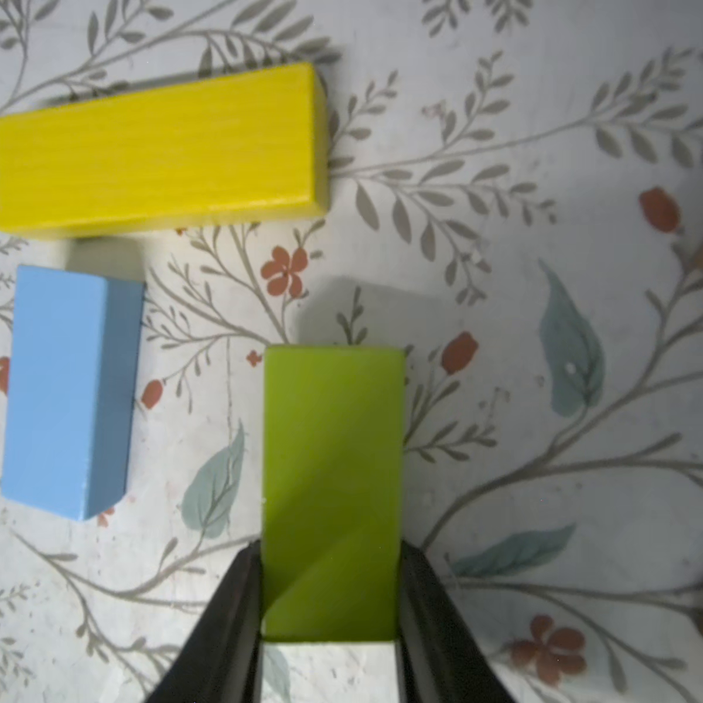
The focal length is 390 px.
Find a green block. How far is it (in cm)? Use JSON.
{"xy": [334, 391], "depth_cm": 8.5}
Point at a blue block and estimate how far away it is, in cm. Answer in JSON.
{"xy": [75, 338], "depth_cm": 10.1}
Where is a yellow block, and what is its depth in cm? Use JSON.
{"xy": [208, 152], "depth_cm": 9.1}
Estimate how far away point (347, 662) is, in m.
0.104
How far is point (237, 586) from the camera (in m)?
0.078
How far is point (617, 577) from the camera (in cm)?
8.9
